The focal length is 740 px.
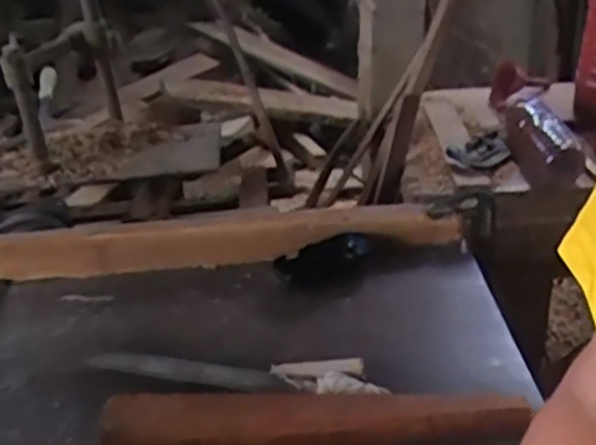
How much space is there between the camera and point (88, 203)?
1.363 metres

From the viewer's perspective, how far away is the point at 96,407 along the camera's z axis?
675 millimetres

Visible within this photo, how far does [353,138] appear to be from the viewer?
1769 millimetres

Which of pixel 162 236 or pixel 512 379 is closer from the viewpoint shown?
pixel 512 379

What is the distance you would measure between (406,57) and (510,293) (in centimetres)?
62.8

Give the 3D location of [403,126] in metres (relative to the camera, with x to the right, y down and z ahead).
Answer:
(0.200, -0.180, 1.401)

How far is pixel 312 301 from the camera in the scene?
79.6 centimetres

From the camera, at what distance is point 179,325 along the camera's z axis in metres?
0.781

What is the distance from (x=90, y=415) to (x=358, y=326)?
0.893 feet

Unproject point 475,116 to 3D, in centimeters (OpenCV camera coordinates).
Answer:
(38.8, -23.0, 161.3)

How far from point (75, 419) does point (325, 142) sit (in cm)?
238.3

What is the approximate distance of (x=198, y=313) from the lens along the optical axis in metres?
0.795

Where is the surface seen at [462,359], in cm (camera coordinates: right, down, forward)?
(15.8, 13.3, 69.6)

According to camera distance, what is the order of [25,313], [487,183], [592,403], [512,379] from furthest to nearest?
[487,183] > [25,313] > [512,379] > [592,403]

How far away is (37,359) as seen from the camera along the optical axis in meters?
0.743

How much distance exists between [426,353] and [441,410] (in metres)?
0.114

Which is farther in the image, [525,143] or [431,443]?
[525,143]

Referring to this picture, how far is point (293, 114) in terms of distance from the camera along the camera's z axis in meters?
2.788

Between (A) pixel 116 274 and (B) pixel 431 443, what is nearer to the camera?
(B) pixel 431 443

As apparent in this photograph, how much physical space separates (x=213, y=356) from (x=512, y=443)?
30.1 cm

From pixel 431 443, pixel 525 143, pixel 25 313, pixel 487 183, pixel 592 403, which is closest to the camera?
pixel 592 403

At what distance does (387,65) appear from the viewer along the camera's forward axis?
5.650ft

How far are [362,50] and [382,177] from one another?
452 millimetres
